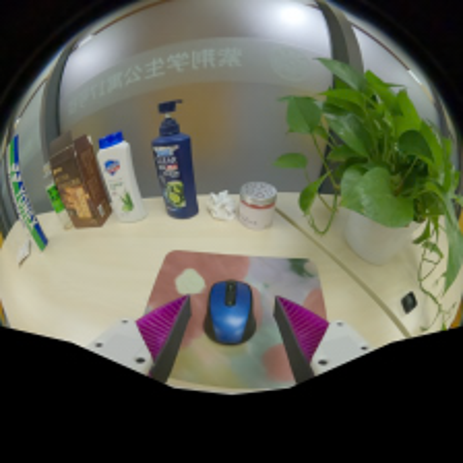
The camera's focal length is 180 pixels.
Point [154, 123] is 7.3 inches above the table.
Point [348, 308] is 0.0 inches above the table.
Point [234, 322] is 1.4 inches above the table.
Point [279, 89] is 10.8 inches above the table.
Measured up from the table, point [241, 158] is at 2.5 inches.
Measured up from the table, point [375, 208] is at 6.8 inches.
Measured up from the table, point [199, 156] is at 2.8 inches.
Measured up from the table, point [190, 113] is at 8.0 inches.
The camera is 9.2 inches above the table.
